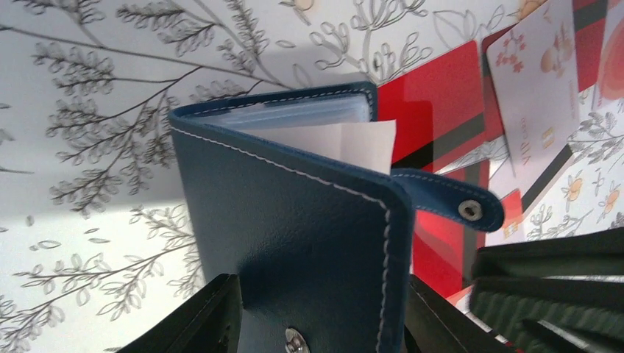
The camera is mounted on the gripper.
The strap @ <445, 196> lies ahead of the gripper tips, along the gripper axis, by 34 mm.
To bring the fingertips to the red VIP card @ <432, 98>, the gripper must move 51 mm to the right, 42 mm up and 73 mm forward.
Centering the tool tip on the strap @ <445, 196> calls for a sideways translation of 47 mm to the right.
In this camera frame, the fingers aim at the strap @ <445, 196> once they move up.
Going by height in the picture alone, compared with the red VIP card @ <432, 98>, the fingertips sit lower.
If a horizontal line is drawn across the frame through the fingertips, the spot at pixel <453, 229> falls above it.
